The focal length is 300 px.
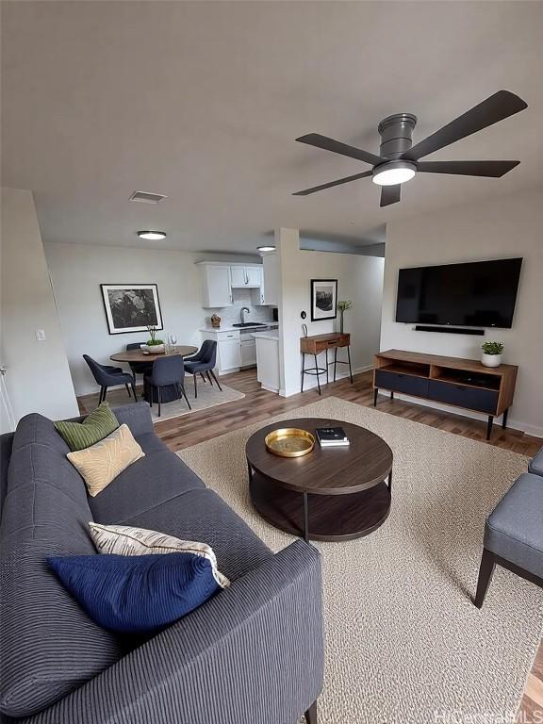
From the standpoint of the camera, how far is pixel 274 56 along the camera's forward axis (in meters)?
1.18

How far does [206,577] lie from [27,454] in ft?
3.93

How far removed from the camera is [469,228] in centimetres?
331

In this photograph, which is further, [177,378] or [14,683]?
[177,378]

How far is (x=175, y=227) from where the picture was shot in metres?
3.84

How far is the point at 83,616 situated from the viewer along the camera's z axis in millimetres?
792

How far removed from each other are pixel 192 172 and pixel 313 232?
8.90 ft

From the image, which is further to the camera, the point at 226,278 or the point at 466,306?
the point at 226,278

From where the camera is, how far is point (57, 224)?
3.47 m

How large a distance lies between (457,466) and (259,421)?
6.75 ft

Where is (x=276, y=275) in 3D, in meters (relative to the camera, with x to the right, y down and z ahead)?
(0.07, -1.24, 4.30)

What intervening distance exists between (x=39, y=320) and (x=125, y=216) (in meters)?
1.44

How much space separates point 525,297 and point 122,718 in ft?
13.1

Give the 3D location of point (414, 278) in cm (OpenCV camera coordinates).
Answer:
(180, -105, 379)

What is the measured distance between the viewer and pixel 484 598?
1.45 meters

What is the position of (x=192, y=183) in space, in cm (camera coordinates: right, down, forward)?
(-63, -143, 240)

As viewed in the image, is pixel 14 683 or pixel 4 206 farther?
pixel 4 206

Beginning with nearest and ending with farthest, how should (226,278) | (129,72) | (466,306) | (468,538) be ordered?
(129,72) < (468,538) < (466,306) < (226,278)

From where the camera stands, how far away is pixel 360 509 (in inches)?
78.5

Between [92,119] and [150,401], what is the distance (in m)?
3.48

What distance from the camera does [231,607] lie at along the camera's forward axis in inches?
31.4

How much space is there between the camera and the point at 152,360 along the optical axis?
158 inches

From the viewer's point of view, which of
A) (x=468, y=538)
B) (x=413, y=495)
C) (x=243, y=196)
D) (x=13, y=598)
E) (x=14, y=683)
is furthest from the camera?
(x=243, y=196)
